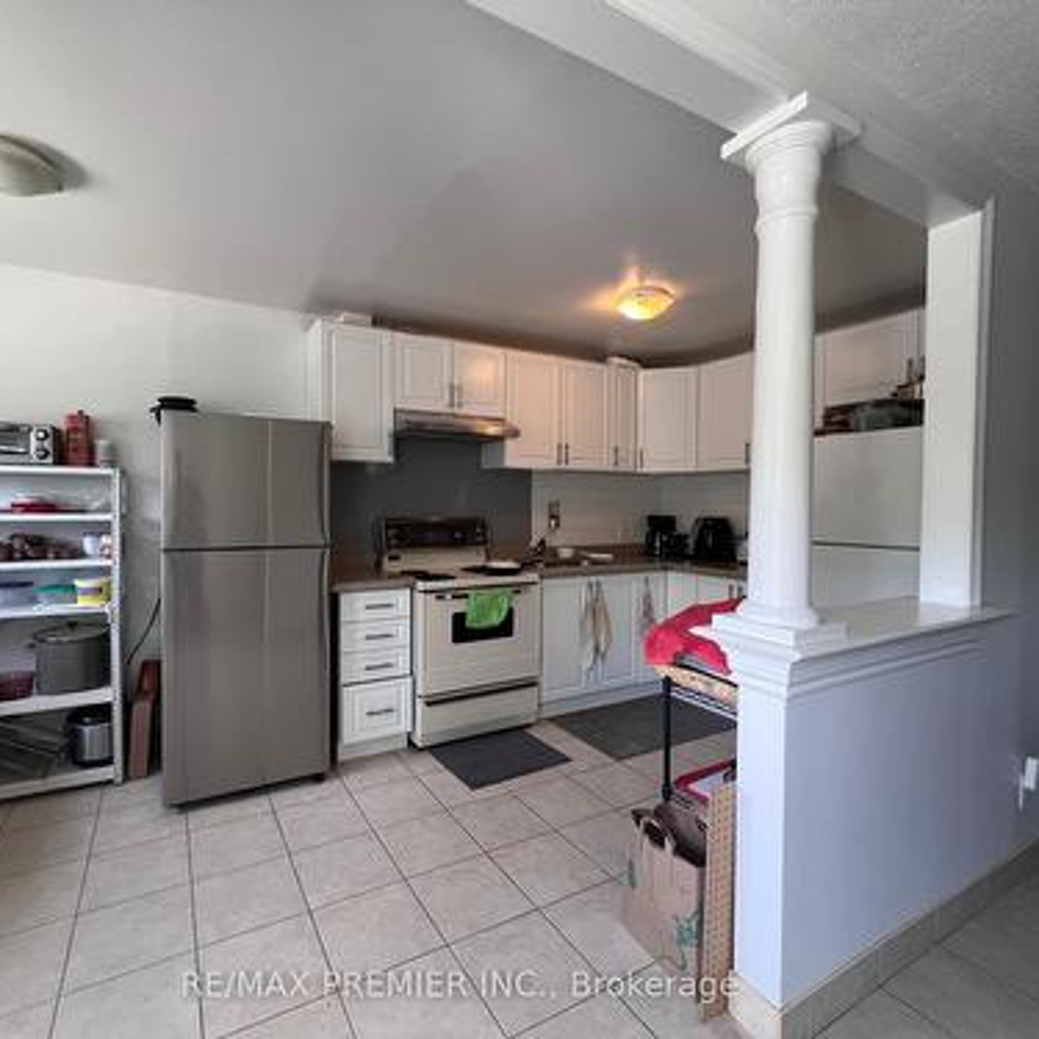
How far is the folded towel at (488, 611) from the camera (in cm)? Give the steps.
Endpoints: (464, 608), (512, 608)
Real size: about 25.7 cm
Apparent size = 512 - 464 = 48 px
Focal length: about 560 px
Distance = focal length * real size / apparent size = 560 * 25.7 / 48 = 299.8 cm
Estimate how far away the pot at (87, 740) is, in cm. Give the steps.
Endpoints: (90, 706), (90, 767)
Real size: about 27.6 cm
Apparent size = 767 - 706 = 61 px
Distance = focal length * real size / apparent size = 560 * 27.6 / 61 = 253.4 cm
